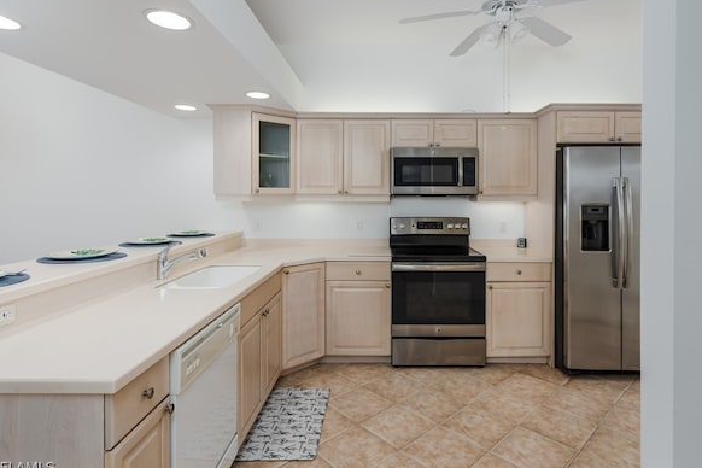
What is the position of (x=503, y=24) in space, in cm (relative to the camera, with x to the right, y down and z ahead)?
(103, -141, 234)

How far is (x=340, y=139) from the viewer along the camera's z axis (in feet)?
10.4

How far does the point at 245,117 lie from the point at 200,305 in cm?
192

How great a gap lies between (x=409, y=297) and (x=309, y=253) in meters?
0.93

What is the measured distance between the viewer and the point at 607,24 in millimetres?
2980

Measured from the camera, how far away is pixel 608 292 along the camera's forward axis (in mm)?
2698

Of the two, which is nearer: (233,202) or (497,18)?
(497,18)

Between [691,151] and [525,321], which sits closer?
[691,151]

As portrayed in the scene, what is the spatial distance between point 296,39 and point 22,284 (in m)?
2.86

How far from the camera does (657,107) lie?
56 cm

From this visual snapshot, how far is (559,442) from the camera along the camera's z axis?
78.8 inches

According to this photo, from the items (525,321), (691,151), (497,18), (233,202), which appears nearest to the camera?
(691,151)

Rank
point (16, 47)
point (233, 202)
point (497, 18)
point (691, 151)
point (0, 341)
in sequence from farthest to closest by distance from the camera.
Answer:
1. point (233, 202)
2. point (497, 18)
3. point (16, 47)
4. point (0, 341)
5. point (691, 151)

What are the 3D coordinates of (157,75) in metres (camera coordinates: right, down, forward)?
(-1.23, -1.01, 2.26)

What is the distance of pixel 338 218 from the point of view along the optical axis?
3516 millimetres

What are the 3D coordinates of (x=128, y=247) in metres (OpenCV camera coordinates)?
(-1.44, 0.09, 2.34)

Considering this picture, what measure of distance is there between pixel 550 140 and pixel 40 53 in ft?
11.3

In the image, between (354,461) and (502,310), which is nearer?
(354,461)

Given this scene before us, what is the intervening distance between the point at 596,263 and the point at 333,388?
7.22 ft

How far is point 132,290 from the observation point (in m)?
1.90

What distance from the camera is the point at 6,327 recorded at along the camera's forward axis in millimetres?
1274

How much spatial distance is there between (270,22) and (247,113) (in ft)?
2.59

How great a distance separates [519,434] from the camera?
6.79ft
